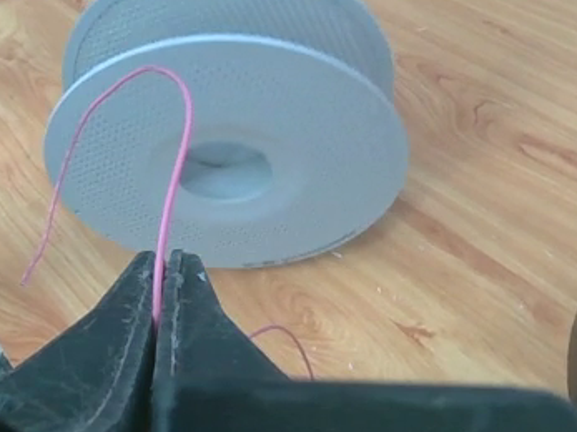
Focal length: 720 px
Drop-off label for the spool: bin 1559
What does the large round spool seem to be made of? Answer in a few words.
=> It looks like plastic.
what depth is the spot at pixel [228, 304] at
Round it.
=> The camera is 0.47 metres from the spot at pixel [228, 304].
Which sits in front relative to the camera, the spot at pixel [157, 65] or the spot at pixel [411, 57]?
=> It looks like the spot at pixel [157, 65] is nearer.
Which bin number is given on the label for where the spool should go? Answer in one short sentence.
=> The spool should go in bin 1559.
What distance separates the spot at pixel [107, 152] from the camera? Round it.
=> Maybe 0.37 metres.
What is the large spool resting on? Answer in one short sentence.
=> The spool is resting on a surface with a wood-grain pattern.
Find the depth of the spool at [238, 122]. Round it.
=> 0.36 metres or so.
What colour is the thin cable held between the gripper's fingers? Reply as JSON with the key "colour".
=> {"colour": "pink"}
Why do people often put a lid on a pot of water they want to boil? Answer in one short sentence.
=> A lid keeps heat in, so the water boils faster.
